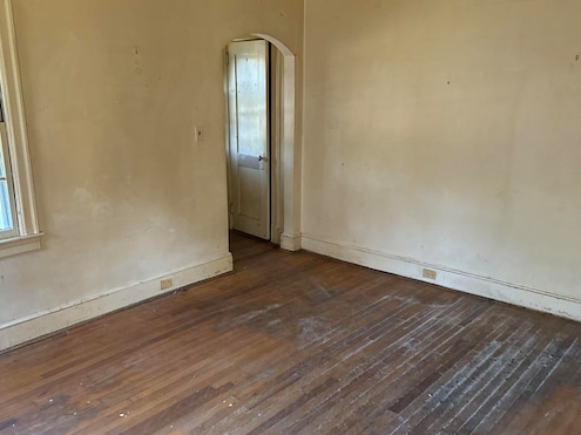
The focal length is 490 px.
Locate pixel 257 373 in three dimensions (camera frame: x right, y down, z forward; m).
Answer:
(-0.20, 0.93, 2.89)

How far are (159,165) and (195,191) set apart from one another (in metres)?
0.42

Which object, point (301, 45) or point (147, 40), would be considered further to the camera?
point (301, 45)

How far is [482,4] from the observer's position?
3679 mm

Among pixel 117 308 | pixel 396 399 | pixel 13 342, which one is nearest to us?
pixel 396 399

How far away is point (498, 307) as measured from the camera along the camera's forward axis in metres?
3.83

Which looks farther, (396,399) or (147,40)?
(147,40)

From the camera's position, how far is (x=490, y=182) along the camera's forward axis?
385 centimetres

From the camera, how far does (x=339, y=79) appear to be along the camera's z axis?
15.2 ft

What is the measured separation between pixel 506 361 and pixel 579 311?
3.06 ft

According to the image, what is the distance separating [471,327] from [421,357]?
0.63m

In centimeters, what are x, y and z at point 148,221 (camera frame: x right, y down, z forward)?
(-111, 3, 381)

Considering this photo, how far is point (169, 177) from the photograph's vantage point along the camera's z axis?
12.7 ft

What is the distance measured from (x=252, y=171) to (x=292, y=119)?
85cm

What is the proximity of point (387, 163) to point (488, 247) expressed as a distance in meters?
1.13

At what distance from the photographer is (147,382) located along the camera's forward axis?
2.80m

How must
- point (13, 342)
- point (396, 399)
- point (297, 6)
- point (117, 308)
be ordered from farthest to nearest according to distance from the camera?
point (297, 6) > point (117, 308) > point (13, 342) > point (396, 399)

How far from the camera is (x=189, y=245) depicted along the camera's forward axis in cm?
416

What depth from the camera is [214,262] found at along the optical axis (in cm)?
438

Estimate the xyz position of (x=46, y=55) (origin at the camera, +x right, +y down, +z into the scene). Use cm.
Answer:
(-152, -101, 306)

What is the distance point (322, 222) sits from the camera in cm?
507

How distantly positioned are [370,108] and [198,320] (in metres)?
2.40

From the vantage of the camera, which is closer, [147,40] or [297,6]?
[147,40]
